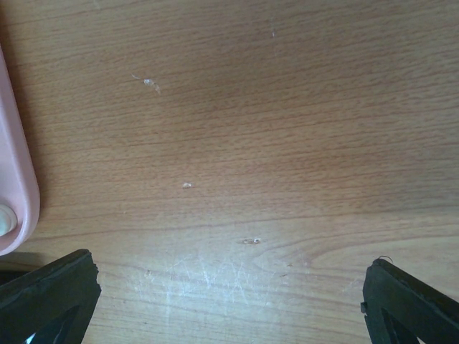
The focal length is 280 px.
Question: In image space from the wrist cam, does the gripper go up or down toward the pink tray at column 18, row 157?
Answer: up

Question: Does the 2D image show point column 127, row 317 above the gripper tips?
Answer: no

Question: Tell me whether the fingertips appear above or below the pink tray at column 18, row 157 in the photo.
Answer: below

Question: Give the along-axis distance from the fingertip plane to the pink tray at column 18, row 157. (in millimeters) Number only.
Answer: 45

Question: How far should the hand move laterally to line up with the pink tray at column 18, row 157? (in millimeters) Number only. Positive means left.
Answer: 99

